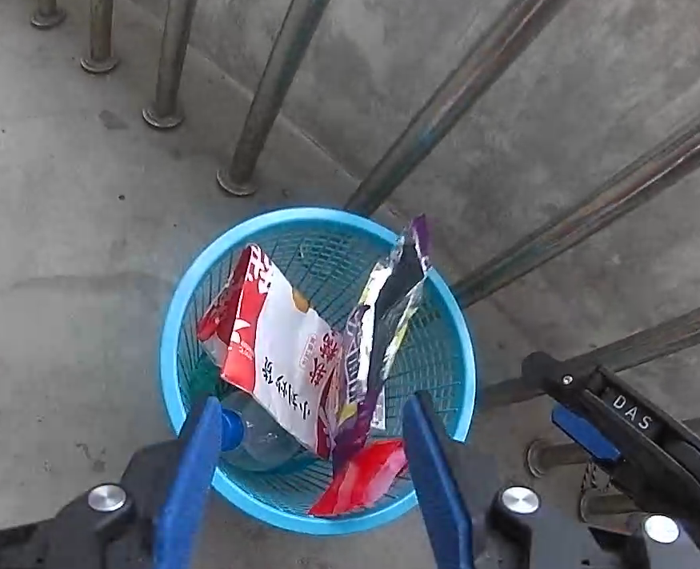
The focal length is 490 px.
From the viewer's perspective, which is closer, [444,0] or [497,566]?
[497,566]

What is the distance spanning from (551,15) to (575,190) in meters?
0.268

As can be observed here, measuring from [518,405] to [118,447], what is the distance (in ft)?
1.824

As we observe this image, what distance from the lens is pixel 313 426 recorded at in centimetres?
37.6

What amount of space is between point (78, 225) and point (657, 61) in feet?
2.122

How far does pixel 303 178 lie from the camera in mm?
674

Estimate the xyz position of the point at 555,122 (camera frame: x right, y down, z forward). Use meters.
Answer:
(0.218, -0.168, 0.465)

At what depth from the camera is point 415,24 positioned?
0.472 meters

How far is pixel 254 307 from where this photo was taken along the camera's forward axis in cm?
34.6

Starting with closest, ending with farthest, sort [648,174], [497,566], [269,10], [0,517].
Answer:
[497,566]
[648,174]
[0,517]
[269,10]

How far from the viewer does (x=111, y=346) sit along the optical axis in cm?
49.7

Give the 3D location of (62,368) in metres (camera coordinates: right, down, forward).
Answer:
(-0.312, 0.092, 0.465)

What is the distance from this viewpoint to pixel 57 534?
2.37 inches

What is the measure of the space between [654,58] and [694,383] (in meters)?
0.446

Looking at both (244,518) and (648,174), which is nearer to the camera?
(648,174)

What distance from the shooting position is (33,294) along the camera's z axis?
18.76 inches

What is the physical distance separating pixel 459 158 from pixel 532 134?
104 mm

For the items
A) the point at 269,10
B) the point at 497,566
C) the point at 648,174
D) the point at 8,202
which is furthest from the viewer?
the point at 269,10

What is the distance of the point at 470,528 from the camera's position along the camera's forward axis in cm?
7.4

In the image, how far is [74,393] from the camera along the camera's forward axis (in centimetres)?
46.2

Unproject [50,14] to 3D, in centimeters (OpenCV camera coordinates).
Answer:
(-46.1, -43.1, 58.3)

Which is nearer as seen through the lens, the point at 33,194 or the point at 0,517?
the point at 0,517

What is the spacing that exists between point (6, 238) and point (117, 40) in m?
0.363
